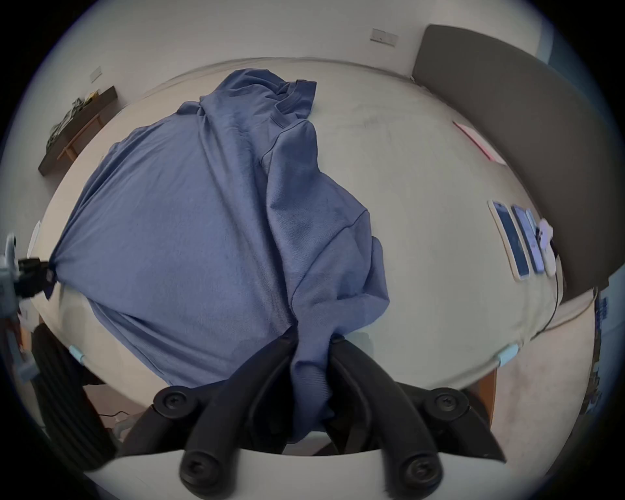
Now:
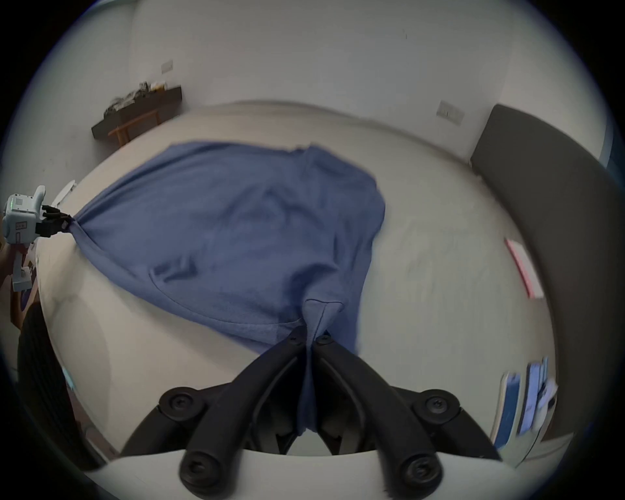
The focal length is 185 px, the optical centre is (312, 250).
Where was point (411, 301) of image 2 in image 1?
[373, 140]
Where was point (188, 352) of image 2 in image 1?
[195, 208]
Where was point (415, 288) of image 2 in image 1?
[373, 134]
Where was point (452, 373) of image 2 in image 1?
[434, 186]
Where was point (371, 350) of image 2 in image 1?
[353, 165]
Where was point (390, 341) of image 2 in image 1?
[366, 160]
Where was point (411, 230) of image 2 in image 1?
[360, 108]
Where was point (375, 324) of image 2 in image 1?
[348, 151]
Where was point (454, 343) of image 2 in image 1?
[424, 167]
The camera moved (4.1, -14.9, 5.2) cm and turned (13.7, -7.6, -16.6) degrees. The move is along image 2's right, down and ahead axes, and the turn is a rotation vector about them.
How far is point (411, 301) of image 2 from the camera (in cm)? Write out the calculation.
Same point in image 1: (373, 140)
Lens distortion: too large to triangulate
Depth ≈ 22.6 cm
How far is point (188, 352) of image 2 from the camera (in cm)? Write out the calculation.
Same point in image 1: (195, 208)
Lens distortion: too large to triangulate
Depth ≈ 15.5 cm
